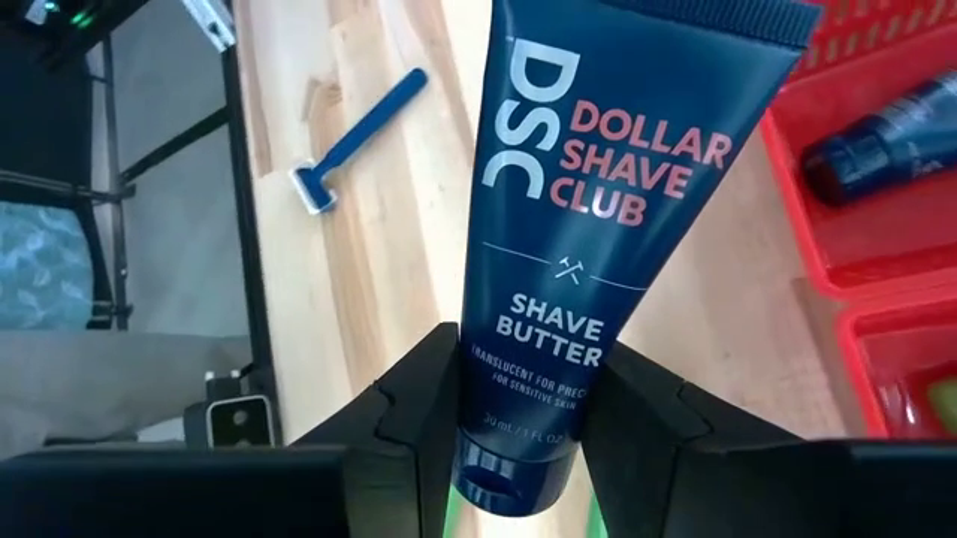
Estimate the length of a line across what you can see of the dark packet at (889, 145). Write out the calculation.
True size ~ 2.9 cm
Edges: (874, 114), (908, 183)
Apparent size = sqrt((908 - 874)**2 + (183 - 114)**2) = 77 px
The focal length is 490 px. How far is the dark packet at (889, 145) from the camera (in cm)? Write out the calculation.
Depth = focal length * true size / apparent size = 490 * 2.9 / 77 = 18.5 cm
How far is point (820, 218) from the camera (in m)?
0.208
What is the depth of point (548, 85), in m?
0.069
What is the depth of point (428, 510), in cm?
7.1
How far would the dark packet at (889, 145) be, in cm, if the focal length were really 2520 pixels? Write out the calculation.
Depth = focal length * true size / apparent size = 2520 * 2.9 / 77 = 94.9 cm
